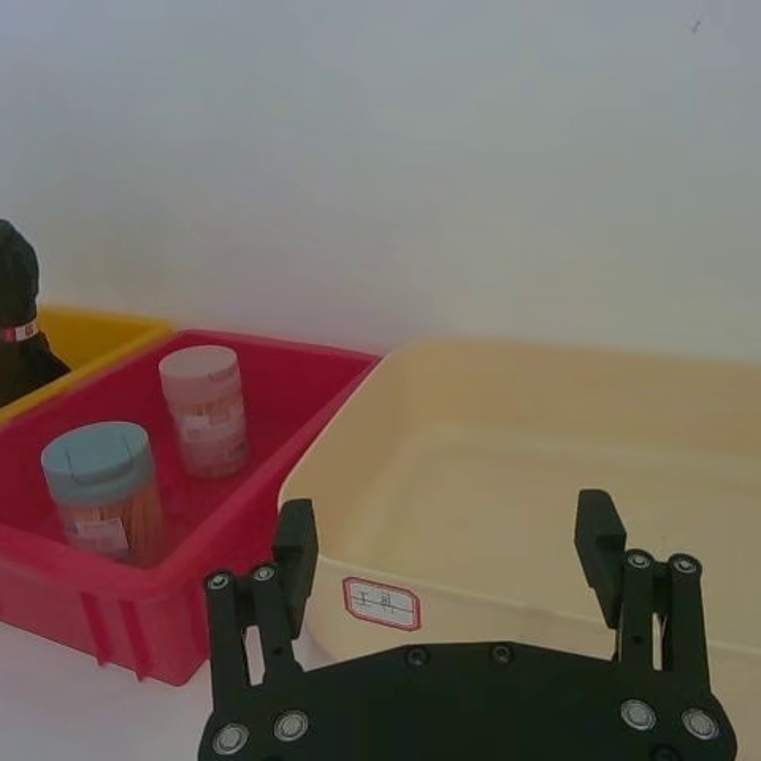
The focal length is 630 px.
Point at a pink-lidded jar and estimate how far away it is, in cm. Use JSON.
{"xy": [202, 381], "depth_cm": 39.4}
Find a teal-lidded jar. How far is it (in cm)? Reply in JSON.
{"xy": [99, 466], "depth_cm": 29.8}
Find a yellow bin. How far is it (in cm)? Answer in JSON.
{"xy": [89, 340], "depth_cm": 53.4}
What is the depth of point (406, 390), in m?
0.455
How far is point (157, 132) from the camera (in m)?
0.467
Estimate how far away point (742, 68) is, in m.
0.343
